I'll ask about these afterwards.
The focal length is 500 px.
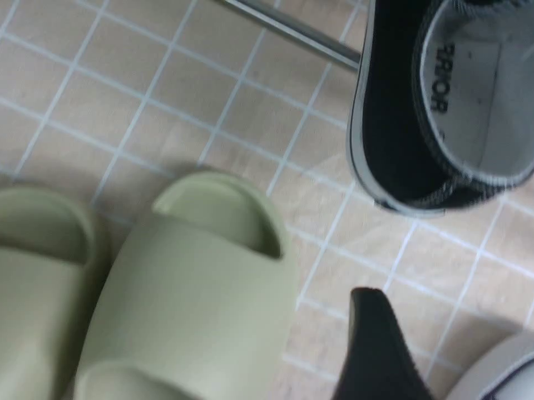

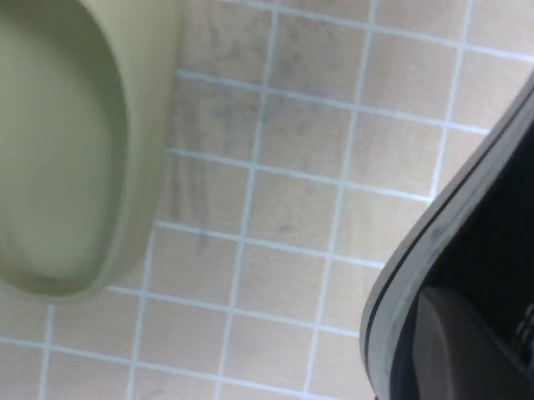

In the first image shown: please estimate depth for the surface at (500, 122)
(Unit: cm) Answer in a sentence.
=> Looking through the camera, the surface at (500, 122) is about 18.6 cm away.
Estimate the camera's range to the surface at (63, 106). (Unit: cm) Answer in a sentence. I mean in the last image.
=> Measured from the camera, the surface at (63, 106) is 24.6 cm away.
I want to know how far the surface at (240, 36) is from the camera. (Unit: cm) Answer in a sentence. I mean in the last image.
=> The range from the camera to the surface at (240, 36) is 26.2 cm.
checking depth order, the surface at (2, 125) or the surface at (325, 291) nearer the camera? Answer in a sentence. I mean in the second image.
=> Comparing how far the surface at (2, 125) and the surface at (325, 291) are from the camera, the nearer is the surface at (2, 125).
